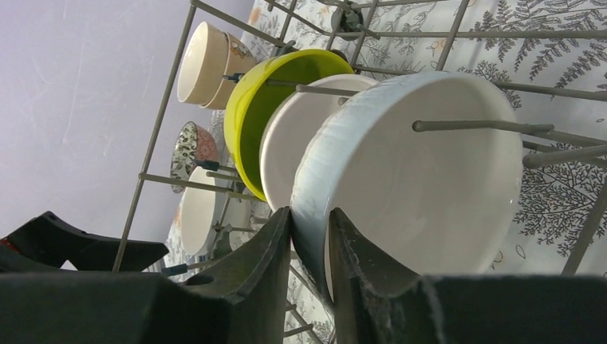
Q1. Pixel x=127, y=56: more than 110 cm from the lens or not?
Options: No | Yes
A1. No

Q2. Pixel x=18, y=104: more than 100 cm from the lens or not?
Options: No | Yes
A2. No

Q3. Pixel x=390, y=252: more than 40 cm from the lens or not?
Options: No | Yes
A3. No

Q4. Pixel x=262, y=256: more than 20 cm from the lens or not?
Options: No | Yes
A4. No

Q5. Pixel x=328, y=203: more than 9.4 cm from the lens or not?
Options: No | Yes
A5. Yes

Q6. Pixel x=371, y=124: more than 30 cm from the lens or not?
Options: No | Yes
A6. No

